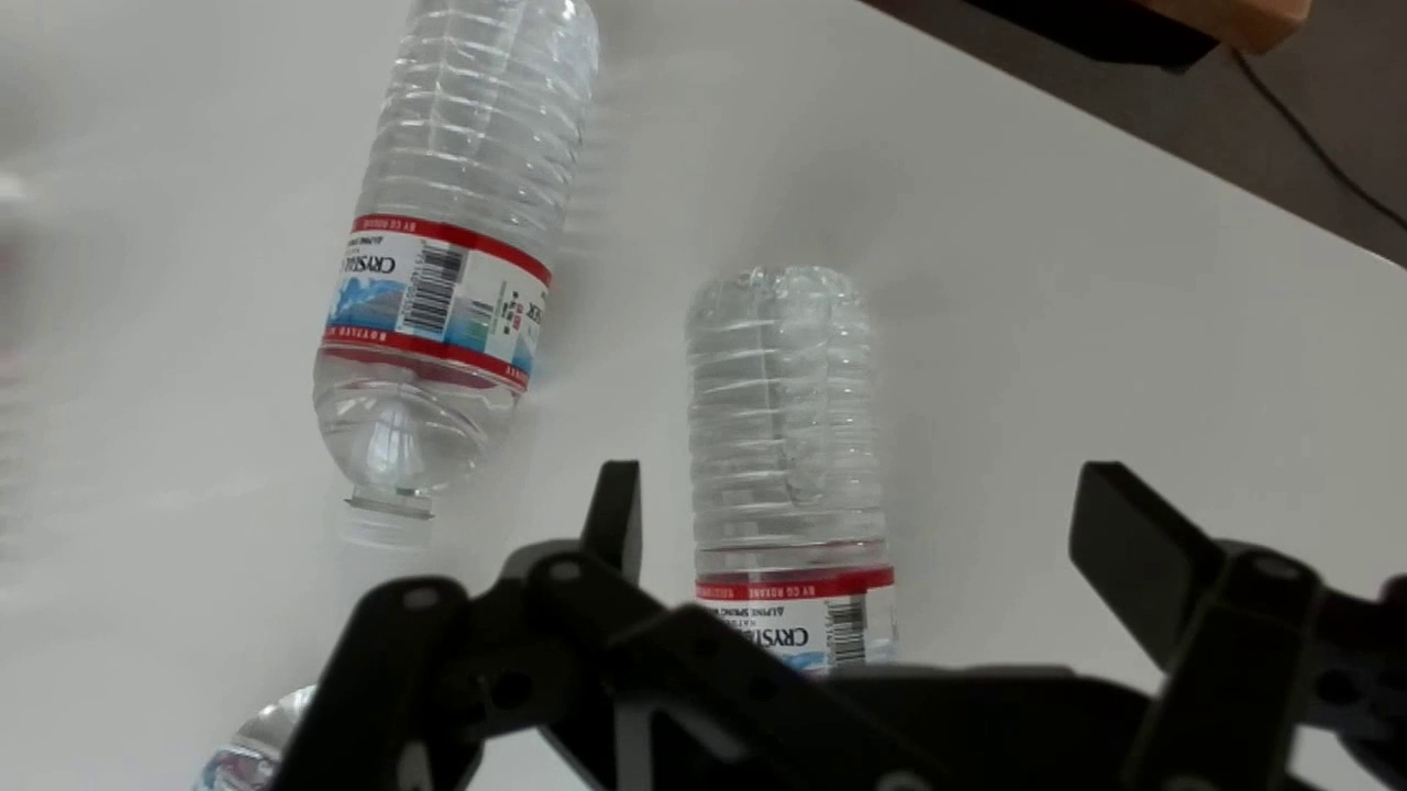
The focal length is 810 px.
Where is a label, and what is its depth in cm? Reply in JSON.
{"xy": [442, 289], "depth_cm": 24.4}
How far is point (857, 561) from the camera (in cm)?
24.5
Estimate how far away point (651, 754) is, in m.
0.10
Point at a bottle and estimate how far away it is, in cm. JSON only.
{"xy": [794, 567], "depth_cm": 24.2}
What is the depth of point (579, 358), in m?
0.30
